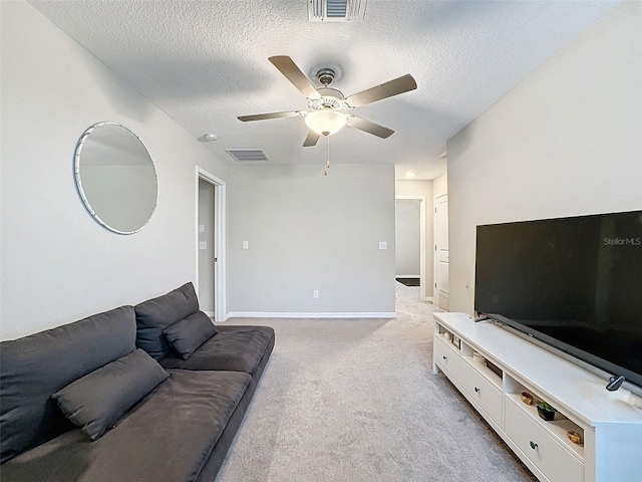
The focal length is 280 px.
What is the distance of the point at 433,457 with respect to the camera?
1.62m

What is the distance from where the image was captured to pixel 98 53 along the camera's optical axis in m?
1.83

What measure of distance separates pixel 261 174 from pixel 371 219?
195 cm

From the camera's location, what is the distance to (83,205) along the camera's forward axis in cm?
175

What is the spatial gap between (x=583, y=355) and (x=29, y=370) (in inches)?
102

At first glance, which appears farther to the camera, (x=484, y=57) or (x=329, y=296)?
(x=329, y=296)

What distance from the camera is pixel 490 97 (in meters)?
2.39

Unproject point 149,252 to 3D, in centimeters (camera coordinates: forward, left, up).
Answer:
(244, 150, -10)

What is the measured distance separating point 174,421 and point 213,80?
2251mm

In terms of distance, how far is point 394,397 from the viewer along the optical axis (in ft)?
7.36

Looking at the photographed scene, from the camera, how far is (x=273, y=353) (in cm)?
308

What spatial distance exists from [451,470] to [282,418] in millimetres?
1085

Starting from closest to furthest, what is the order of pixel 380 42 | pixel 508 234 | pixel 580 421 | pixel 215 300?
pixel 580 421
pixel 380 42
pixel 508 234
pixel 215 300

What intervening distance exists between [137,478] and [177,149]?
2.78 meters

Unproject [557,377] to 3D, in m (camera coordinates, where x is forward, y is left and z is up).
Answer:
(1.42, -1.21, -0.69)

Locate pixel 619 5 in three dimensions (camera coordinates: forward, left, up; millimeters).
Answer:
(1445, -1548, 1220)

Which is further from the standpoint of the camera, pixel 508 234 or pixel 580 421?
pixel 508 234

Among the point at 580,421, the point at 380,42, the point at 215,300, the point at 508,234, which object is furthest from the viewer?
the point at 215,300

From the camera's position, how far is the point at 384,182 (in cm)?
454

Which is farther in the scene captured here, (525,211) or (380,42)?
(525,211)

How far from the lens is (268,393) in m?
2.29

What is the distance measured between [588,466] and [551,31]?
87.1 inches

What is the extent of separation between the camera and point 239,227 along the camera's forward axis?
4586 mm
